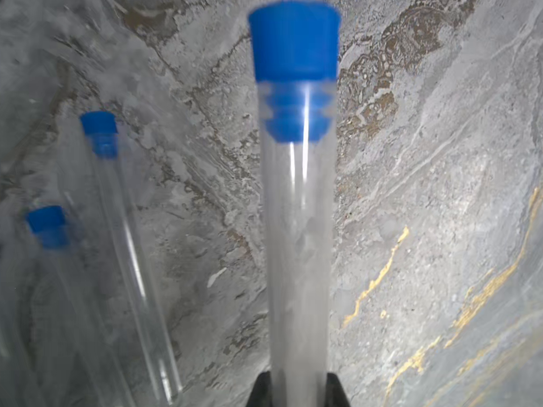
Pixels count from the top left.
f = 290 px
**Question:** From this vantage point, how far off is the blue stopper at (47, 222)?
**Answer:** ~16.0 centimetres

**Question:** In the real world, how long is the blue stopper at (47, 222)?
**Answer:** ~2.2 centimetres

